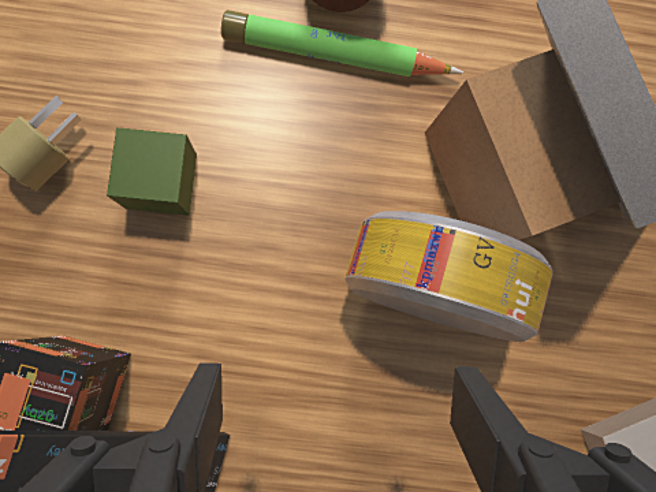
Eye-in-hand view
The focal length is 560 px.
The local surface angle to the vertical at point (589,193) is 90 degrees.
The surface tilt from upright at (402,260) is 51 degrees.
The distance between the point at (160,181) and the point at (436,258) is 13.1 centimetres.
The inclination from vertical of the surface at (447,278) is 78 degrees.
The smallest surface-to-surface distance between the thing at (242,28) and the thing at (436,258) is 8.7 centimetres.
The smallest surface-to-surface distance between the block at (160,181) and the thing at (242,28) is 6.3 centimetres.
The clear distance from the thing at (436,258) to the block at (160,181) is 8.3 centimetres.
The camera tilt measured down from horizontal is 81 degrees.
